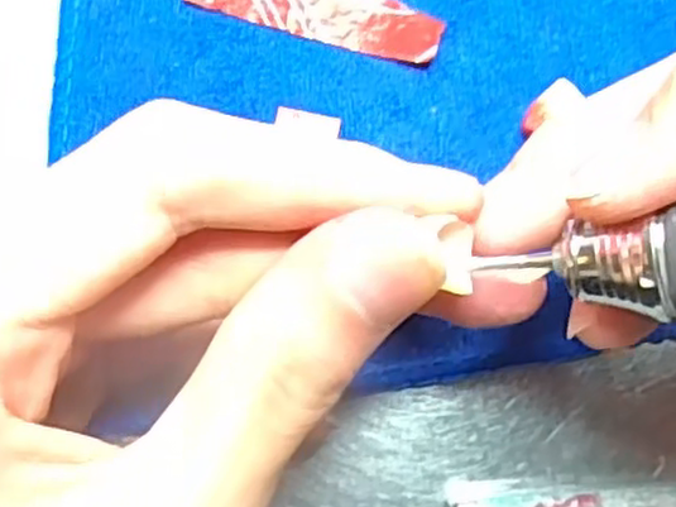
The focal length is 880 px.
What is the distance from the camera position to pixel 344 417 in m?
0.185

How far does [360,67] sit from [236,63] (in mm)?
28

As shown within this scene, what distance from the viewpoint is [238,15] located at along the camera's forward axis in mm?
197

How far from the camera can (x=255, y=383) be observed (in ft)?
0.403

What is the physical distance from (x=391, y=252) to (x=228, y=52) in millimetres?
96

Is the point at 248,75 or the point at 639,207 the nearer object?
the point at 639,207

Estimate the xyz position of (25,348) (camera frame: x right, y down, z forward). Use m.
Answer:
(-0.041, 0.013, 0.115)

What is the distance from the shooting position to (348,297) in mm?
121

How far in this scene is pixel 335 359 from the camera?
125 millimetres

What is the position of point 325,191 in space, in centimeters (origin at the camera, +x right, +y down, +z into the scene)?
(-0.2, -0.9, 12.2)

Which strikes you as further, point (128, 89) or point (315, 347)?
point (128, 89)

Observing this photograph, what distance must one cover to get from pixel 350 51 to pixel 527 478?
9.9cm

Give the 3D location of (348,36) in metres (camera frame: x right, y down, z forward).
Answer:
(0.002, -0.049, 0.195)

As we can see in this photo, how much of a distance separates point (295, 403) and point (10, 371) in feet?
0.127

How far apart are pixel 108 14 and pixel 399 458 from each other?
118 millimetres

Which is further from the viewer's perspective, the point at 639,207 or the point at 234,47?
the point at 234,47

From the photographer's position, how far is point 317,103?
0.636 ft

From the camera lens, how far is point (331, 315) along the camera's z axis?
12.2 cm

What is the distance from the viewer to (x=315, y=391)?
0.414 feet

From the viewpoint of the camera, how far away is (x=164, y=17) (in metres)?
0.198
